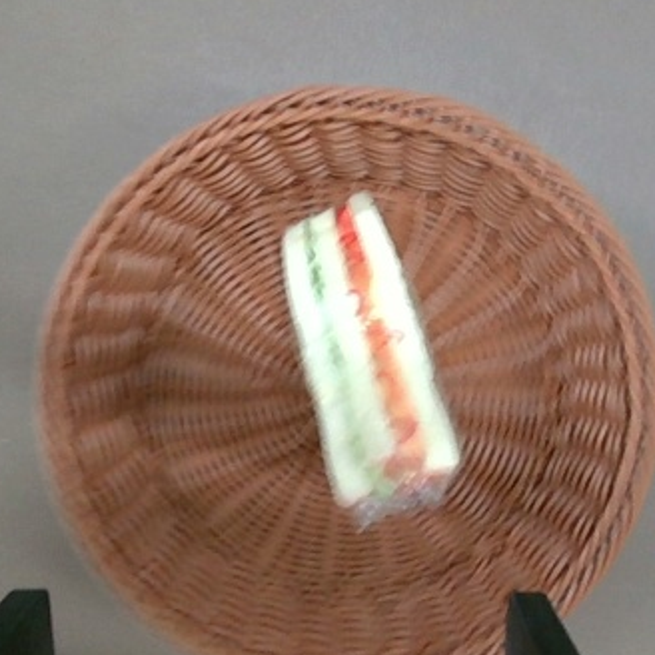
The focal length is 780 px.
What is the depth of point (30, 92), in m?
0.399
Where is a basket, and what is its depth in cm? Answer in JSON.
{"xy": [238, 406], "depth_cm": 40.6}
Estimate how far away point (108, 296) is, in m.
0.375
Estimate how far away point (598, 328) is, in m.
0.367
